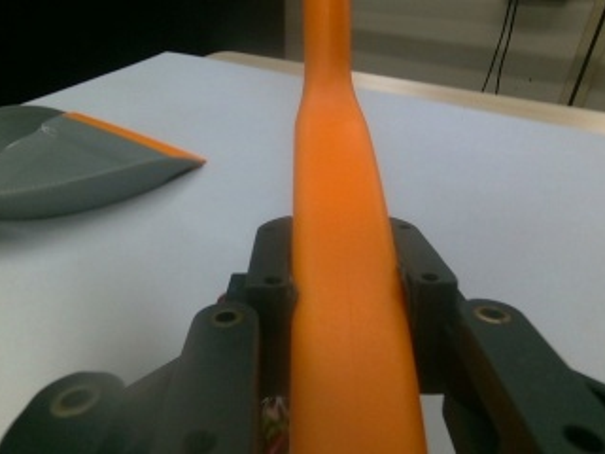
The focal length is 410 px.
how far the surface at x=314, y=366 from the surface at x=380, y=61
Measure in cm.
Approximately 150.2 centimetres
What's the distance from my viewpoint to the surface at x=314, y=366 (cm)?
Approximately 7.1 centimetres
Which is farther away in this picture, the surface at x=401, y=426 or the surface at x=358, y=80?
The surface at x=358, y=80
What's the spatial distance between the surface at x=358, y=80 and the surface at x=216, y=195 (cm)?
Approximately 29.3 centimetres
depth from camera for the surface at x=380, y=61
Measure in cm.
Approximately 142.3 centimetres
